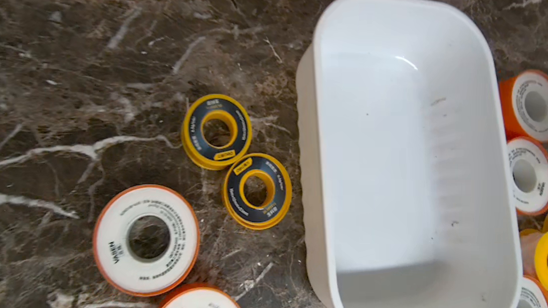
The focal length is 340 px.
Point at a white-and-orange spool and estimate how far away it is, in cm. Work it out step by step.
Position in the image: (532, 100)
Opposite edges: (528, 70), (537, 140)
Apparent size = √((537 − 528)² + (140 − 70)²) = 71 px
Physical size ≈ 6.9 cm
Depth = focal length × physical size ÷ apparent size = 340 × 6.9 ÷ 71 = 33.0 cm
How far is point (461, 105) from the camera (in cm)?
30.7
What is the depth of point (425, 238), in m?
0.315
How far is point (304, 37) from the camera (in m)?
0.316
